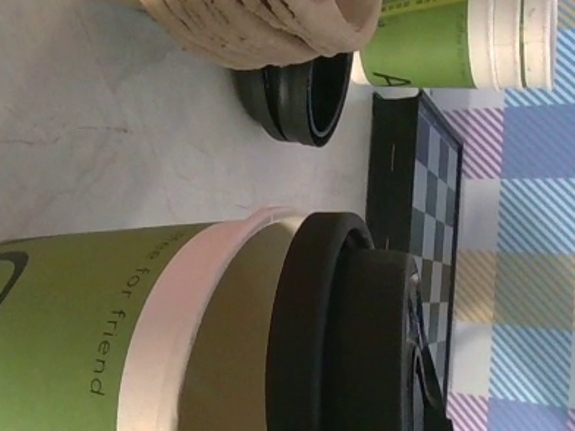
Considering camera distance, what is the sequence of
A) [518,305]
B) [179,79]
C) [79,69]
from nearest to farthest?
[79,69], [179,79], [518,305]

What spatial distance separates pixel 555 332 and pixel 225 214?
0.505 m

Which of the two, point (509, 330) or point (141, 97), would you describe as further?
point (509, 330)

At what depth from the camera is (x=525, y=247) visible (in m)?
0.677

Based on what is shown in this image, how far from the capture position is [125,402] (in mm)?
105

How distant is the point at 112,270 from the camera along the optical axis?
126 millimetres

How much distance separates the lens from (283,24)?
7.28 inches

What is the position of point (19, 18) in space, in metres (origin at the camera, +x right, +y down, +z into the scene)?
(-0.089, -0.066, 0.198)

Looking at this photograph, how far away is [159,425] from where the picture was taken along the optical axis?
0.326 feet

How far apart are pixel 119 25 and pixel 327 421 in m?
0.197

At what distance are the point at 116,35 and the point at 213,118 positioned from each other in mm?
70

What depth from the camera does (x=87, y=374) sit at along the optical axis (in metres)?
0.112

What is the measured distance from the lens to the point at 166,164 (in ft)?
0.868

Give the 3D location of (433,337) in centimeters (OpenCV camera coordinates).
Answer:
(14.3, 12.0, 55.6)

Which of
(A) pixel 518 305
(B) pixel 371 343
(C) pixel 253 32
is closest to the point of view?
(B) pixel 371 343

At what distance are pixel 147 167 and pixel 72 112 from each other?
4.4 cm

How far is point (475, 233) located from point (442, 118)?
20.4cm

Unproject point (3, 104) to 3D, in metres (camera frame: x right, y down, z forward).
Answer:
(-0.093, -0.036, 0.192)

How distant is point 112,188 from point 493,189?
568 mm

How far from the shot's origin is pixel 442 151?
0.564 meters

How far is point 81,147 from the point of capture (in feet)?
0.725

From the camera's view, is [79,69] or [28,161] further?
[79,69]

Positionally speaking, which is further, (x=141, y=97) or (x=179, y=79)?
(x=179, y=79)
